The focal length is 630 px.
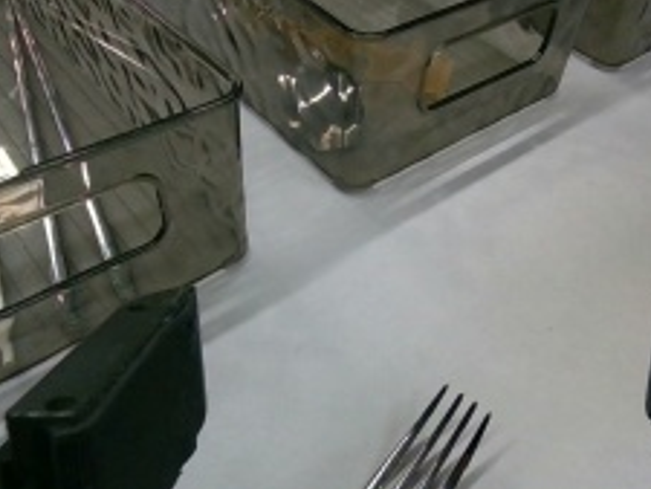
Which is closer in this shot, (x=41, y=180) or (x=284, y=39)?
(x=41, y=180)

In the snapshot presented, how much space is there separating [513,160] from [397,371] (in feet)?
0.44

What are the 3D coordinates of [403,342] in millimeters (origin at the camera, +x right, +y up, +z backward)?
(29, -36, -227)

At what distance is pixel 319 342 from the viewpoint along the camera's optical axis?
0.23 meters

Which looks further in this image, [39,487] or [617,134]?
[617,134]

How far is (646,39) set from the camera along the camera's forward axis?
1.169ft

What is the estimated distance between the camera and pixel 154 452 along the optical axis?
8.1 centimetres

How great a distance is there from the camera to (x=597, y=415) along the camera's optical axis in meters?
0.21

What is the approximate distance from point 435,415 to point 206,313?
0.298ft

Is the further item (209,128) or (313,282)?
(313,282)

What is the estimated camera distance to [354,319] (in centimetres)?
23.4

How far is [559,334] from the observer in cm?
23.1

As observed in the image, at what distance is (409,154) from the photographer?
0.28m

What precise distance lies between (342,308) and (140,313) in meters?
0.15

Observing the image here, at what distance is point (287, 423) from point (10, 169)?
0.17 meters

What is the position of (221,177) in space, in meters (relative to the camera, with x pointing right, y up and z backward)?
(-0.034, 0.022, -0.216)

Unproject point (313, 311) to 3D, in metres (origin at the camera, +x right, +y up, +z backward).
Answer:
(-0.004, -0.025, -0.237)

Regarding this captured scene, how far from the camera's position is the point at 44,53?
1.124ft

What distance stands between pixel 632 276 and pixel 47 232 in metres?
0.23

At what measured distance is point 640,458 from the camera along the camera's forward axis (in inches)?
7.74

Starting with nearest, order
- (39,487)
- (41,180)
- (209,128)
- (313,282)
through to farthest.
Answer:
(39,487) → (41,180) → (209,128) → (313,282)

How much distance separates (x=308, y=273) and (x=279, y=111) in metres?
0.09

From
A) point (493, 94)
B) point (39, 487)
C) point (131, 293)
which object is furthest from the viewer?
point (493, 94)
